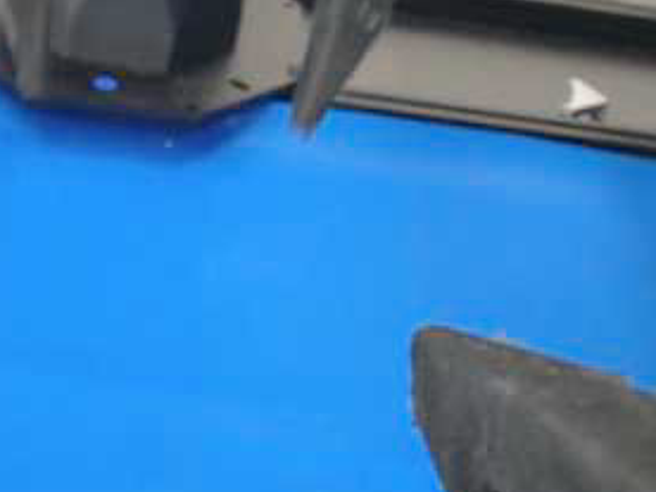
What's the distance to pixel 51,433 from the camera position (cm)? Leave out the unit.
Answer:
56.7
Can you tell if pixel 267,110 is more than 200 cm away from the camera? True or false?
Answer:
false
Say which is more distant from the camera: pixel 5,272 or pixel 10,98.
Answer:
pixel 10,98
